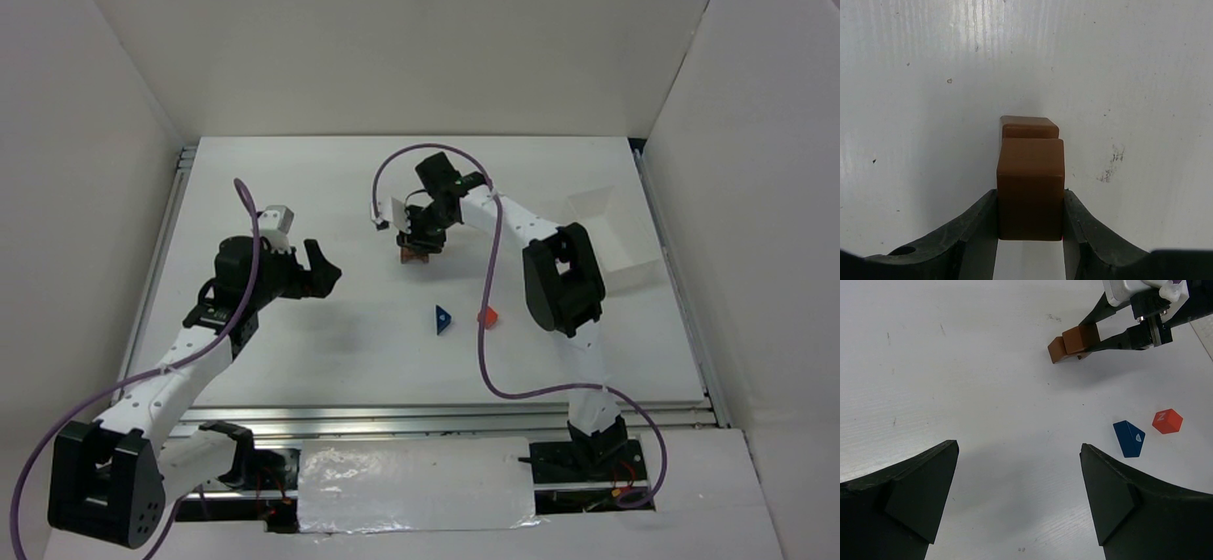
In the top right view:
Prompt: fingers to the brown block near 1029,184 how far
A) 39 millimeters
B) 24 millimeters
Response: B)

